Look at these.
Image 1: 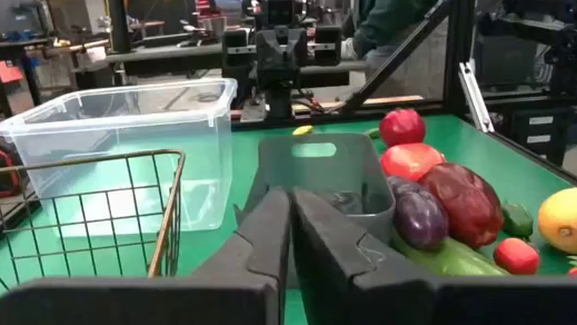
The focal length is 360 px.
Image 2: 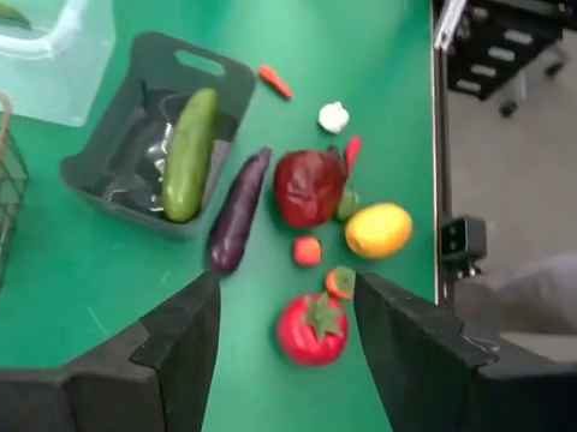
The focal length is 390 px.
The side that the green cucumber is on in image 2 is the left.
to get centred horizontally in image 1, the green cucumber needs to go left.
